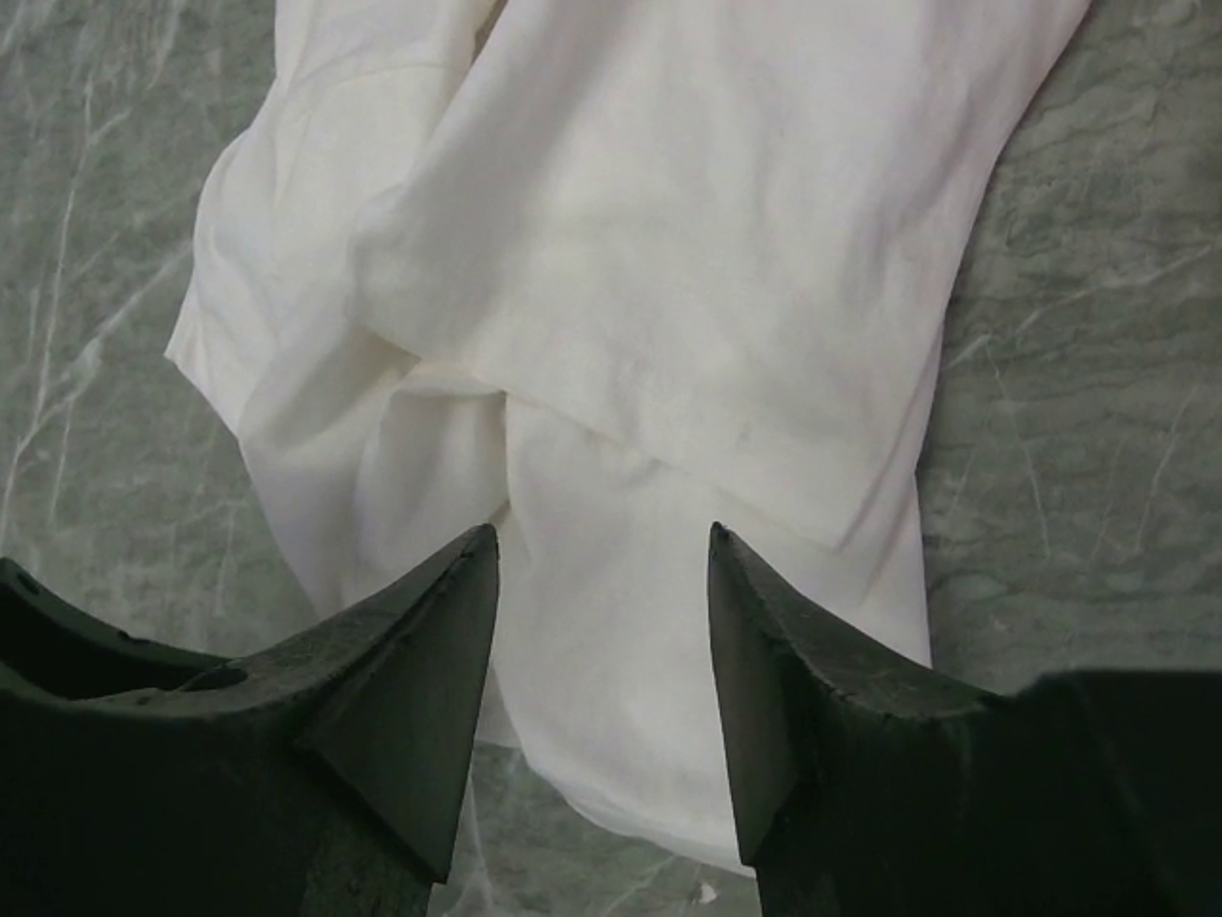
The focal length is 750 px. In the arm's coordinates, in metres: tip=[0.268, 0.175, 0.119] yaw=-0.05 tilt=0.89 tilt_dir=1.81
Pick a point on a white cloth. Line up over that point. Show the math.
White cloth: pixel (600, 287)
Where the gripper would land: (719, 499)
Error right in the picture ~ -0.034 m
Error up in the picture ~ 0.068 m
Picture right, in the arm's axes = (cos(yaw), sin(yaw)) = (cos(-0.05), sin(-0.05)) = (0.999, -0.050)
Picture up, in the arm's axes = (-sin(yaw), cos(yaw)) = (0.050, 0.999)
Move = error right * picture right + error up * picture up = -0.034 * (0.999, -0.050) + 0.068 * (0.050, 0.999) = (-0.031, 0.070) m
New position = tip + move = (0.268, 0.175) + (-0.031, 0.070) = (0.237, 0.245) m
Distance to move = sqrt((-0.031)**2 + 0.070**2) = 0.077 m
Lined up to begin with (within 0.02 m)? 0.077 >= 0.02, so no
